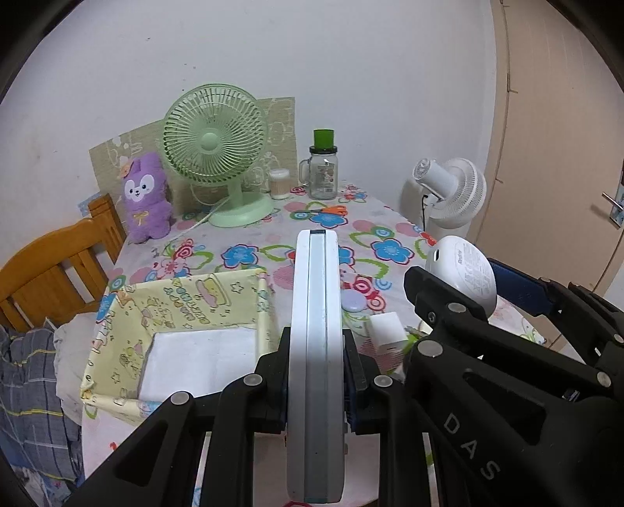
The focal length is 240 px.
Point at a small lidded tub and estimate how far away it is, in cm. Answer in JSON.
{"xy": [279, 183], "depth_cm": 60.7}
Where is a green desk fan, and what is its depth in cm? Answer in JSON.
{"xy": [215, 150], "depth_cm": 36.9}
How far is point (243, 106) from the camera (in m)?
0.34
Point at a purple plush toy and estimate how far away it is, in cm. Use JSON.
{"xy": [146, 199], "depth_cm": 44.9}
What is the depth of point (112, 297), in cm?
34.9
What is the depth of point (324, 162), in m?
0.56
